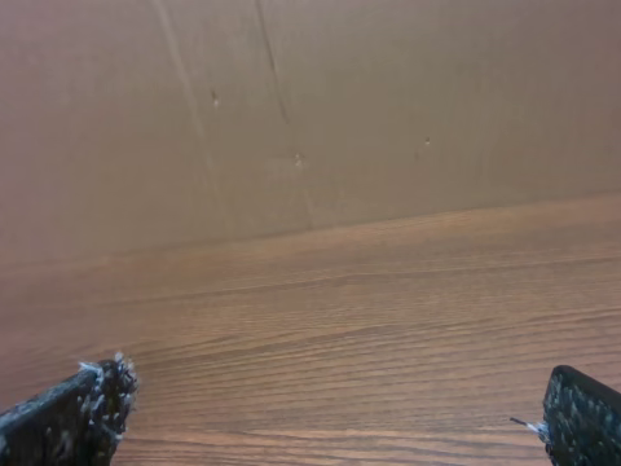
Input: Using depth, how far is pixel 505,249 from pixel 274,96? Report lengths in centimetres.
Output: 37.0 centimetres
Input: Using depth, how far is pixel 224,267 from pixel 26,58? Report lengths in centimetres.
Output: 43.4 centimetres
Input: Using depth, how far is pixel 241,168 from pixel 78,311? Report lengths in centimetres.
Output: 30.3 centimetres
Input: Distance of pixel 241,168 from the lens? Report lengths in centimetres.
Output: 65.7 centimetres
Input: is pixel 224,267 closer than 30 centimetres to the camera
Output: Nope
